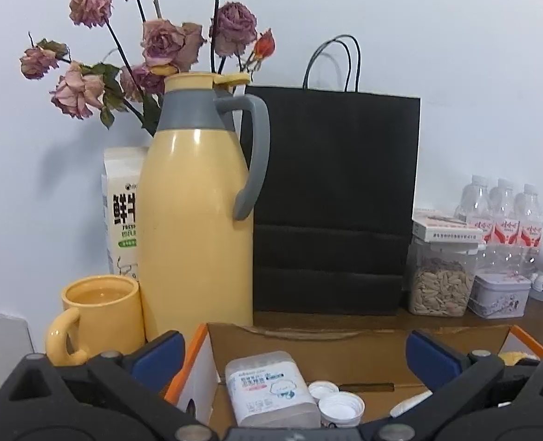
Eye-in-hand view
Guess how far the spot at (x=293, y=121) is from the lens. Looks like 476 mm.
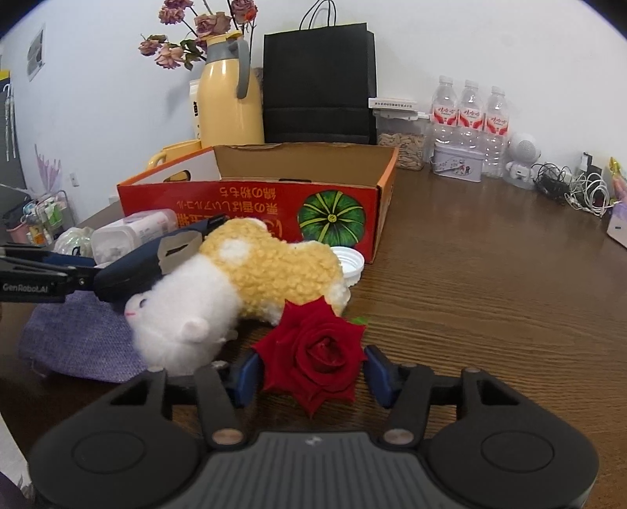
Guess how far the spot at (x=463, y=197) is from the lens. Looks like 424 mm.
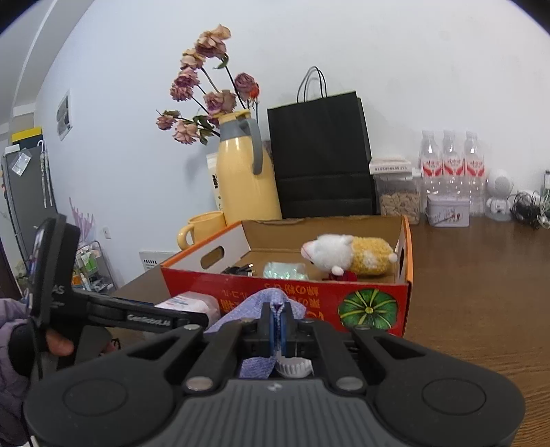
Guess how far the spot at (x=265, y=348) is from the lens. Looks like 90 mm.
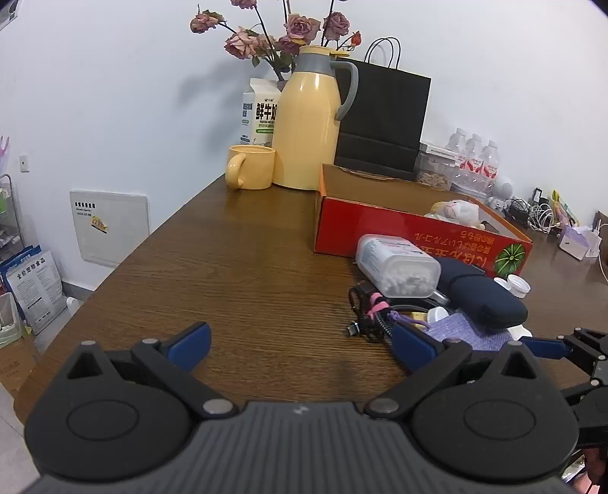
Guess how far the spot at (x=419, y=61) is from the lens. Looks like 634 mm.
